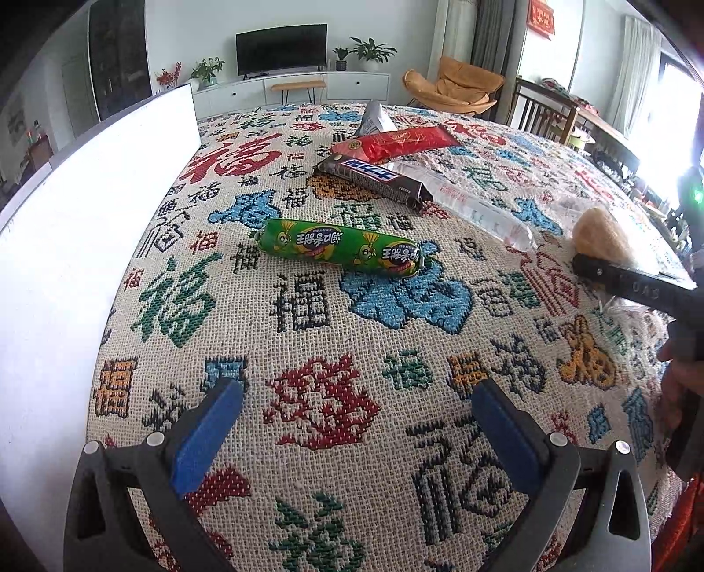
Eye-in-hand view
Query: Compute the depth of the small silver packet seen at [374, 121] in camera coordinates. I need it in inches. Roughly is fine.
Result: 10 in
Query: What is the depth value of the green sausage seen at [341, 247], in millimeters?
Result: 143 mm
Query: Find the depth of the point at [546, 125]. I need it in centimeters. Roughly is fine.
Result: 135 cm
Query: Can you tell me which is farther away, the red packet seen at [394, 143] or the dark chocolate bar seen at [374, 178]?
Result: the red packet
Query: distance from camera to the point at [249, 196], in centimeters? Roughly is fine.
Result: 20 cm
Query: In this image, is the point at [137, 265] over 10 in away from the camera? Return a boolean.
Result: false
